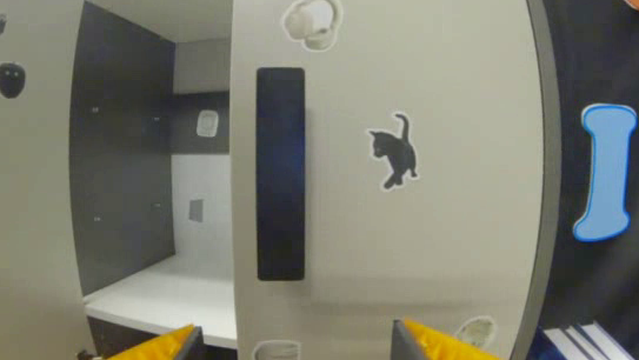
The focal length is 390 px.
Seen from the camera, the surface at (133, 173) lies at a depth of 52.4 cm.
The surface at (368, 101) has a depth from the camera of 25.7 cm.
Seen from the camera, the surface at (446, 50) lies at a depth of 25.2 cm.
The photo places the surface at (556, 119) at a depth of 25.7 cm.
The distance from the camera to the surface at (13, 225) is 28.2 cm.
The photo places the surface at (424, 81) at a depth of 25.4 cm.
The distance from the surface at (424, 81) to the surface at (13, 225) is 40.4 cm.
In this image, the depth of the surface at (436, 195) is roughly 26.1 cm.
